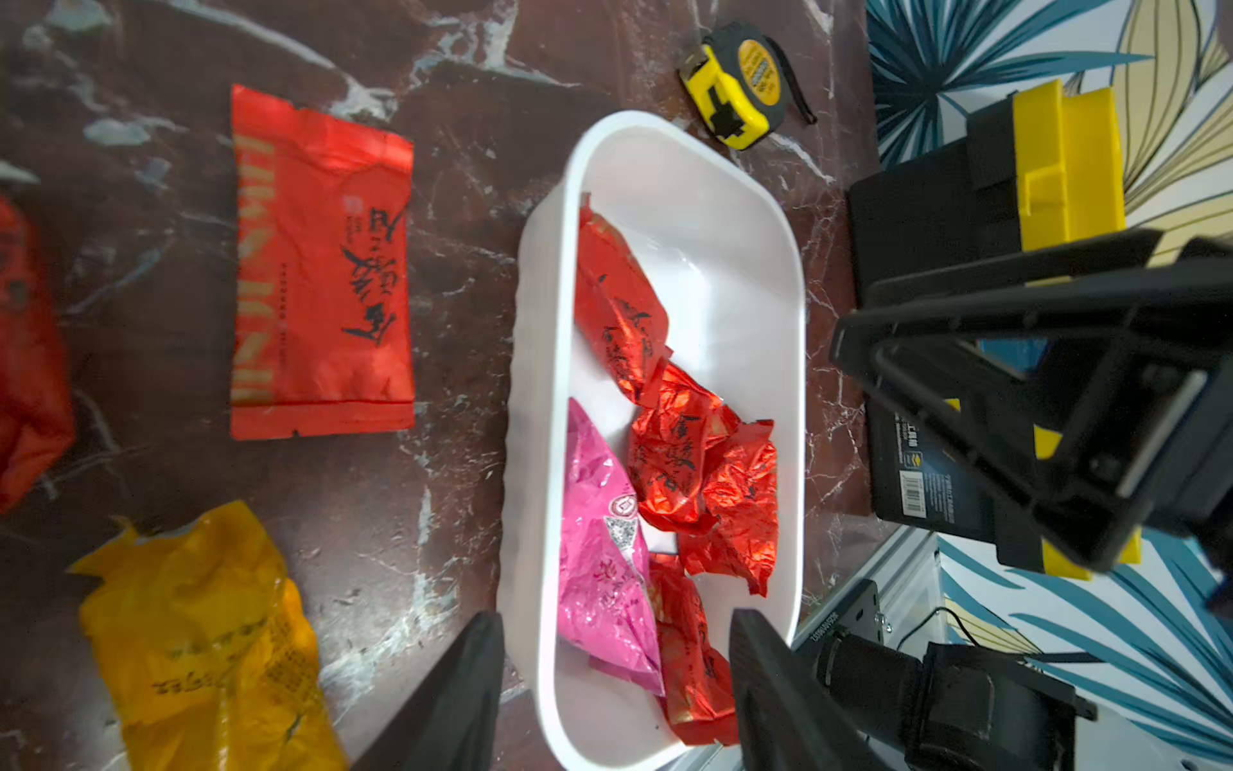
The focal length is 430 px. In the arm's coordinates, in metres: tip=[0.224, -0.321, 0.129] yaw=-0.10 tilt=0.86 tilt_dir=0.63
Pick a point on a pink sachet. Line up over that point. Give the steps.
Pink sachet: at (600, 567)
Spot straight below the gripper: (437, 526)
Offset right in the image ≈ 0.051 m
Offset up in the image ≈ -0.016 m
Image right, in the arm's axes = (cos(yaw), sin(yaw)) = (cos(-0.10), sin(-0.10)) = (0.995, -0.100)
Image up, in the arm's axes = (-sin(yaw), cos(yaw)) = (0.100, 0.995)
Move = offset right × image right + offset up × image up = 0.051 × (0.995, -0.100) + (-0.016) × (0.100, 0.995) = (0.049, -0.021) m
Target = tip + move = (0.224, -0.321) + (0.049, -0.021) = (0.273, -0.342) m
Length of the move = √(0.049² + (-0.021)²) = 0.053 m
Lined up before moving (within 0.02 m)? 0.053 ≥ 0.02, so no
